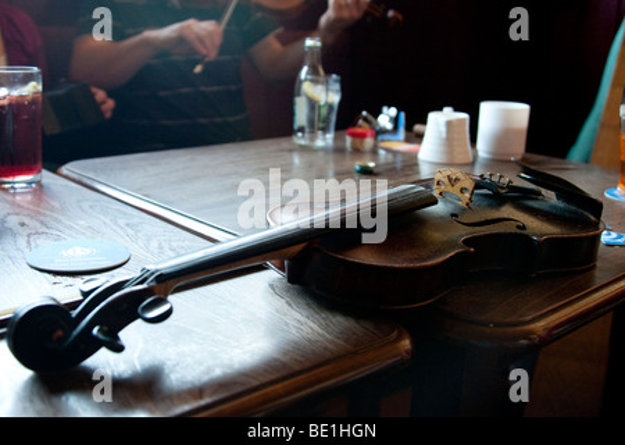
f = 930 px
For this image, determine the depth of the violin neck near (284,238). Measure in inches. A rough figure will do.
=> 30 inches.
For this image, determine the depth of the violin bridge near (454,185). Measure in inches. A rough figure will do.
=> 35 inches.
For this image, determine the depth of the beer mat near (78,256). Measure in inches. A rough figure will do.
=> 34 inches.
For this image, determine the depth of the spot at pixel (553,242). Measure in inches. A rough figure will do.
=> 33 inches.
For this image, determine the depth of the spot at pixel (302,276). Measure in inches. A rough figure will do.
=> 31 inches.
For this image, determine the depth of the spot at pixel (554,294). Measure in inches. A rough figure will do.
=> 32 inches.
